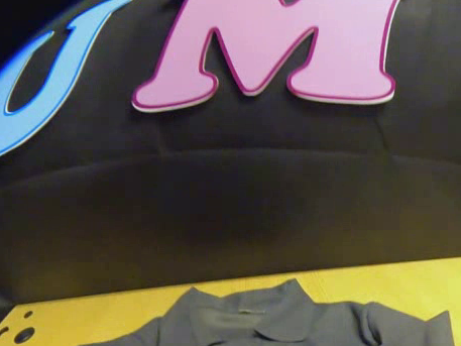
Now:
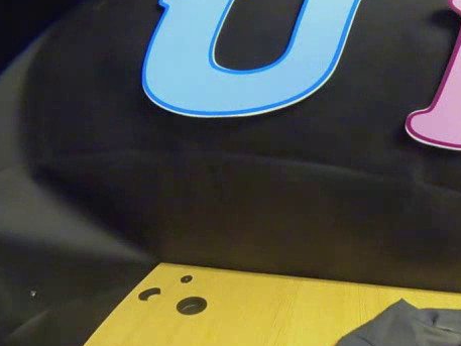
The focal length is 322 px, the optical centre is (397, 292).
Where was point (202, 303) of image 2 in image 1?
[32, 332]
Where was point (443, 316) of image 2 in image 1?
[248, 298]
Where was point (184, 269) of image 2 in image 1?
[29, 306]
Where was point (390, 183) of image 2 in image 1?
[140, 164]
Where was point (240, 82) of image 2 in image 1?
[19, 118]
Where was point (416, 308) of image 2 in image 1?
[214, 295]
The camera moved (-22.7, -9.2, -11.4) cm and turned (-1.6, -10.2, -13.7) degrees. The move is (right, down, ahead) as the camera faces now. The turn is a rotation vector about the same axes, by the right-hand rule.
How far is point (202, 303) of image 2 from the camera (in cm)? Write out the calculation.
Same point in image 1: (32, 332)
Lens distortion: too large to triangulate
Estimated depth: about 48.7 cm
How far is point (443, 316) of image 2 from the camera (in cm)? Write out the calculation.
Same point in image 1: (248, 298)
Lens distortion: too large to triangulate
Estimated depth: about 59.7 cm
